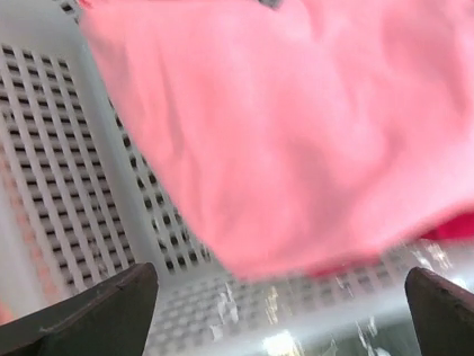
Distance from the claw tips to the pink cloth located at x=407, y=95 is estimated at 121 millimetres.
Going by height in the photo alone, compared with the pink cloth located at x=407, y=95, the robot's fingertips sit lower.
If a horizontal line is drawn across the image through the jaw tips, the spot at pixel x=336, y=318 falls below it.
